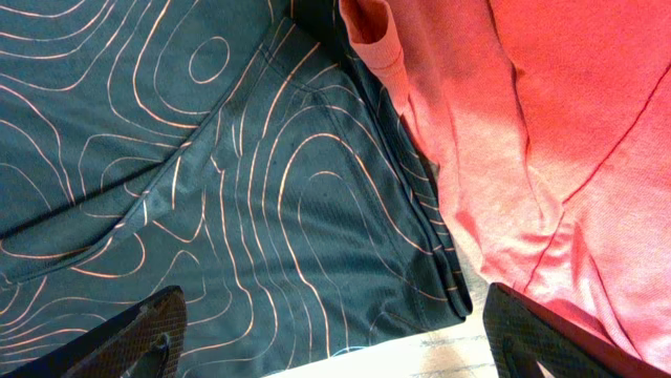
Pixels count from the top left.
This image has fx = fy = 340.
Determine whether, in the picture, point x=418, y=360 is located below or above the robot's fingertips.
Below
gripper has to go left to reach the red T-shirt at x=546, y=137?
No
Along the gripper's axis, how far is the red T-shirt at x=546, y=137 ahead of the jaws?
67mm
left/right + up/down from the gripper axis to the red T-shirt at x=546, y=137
Right: 90mm and up: 32mm
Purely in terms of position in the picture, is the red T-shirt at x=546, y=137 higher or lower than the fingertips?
Higher
